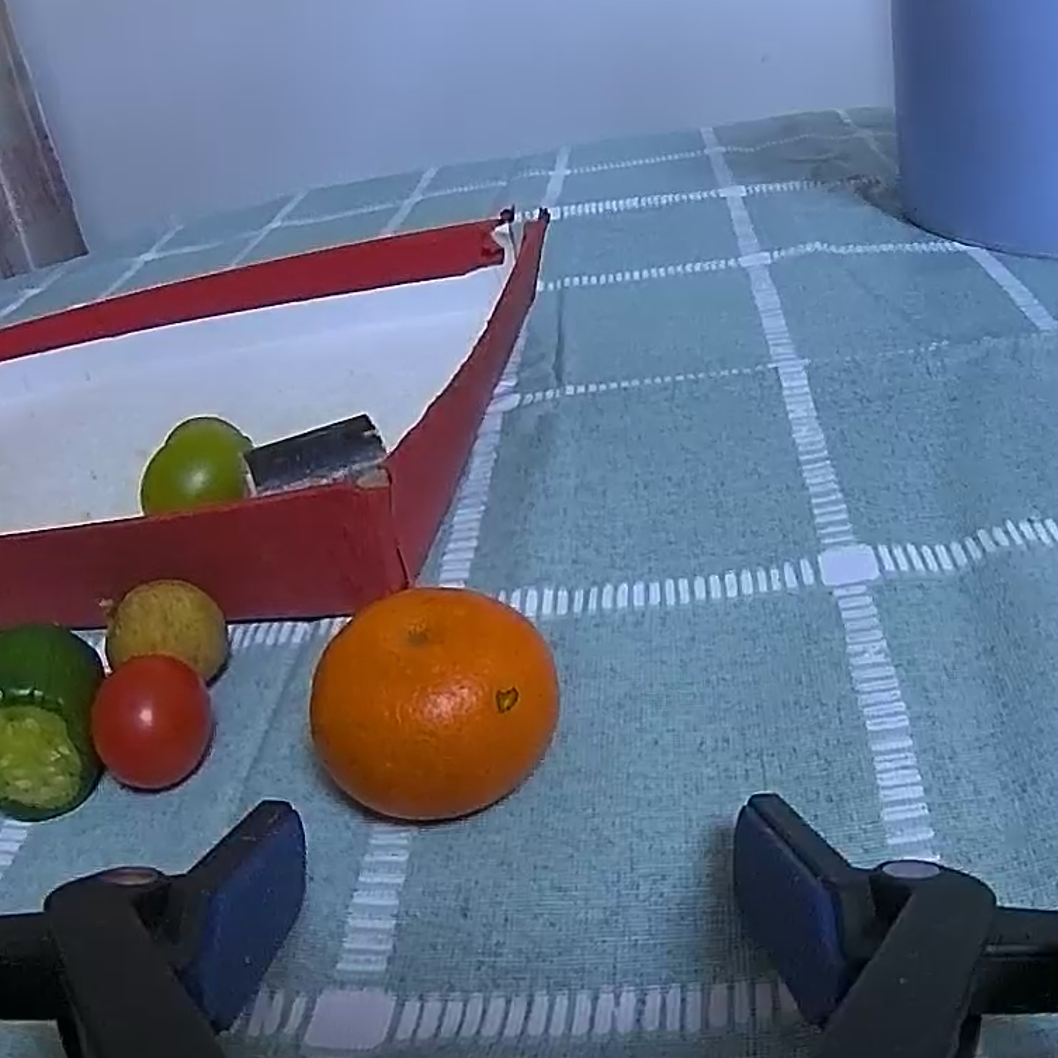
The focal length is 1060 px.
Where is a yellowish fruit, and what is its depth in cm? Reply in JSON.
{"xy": [169, 614], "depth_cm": 21.6}
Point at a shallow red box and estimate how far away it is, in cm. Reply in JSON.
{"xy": [349, 538], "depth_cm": 22.5}
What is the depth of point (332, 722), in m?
0.18
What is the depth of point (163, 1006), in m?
0.07
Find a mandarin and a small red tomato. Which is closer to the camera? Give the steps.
Mandarin: pixel (434, 697), depth ≈ 17.0 cm
Small red tomato: pixel (153, 710), depth ≈ 19.6 cm
Depths: 17.0 < 19.6
Closer to the camera: mandarin
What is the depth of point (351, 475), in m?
0.24
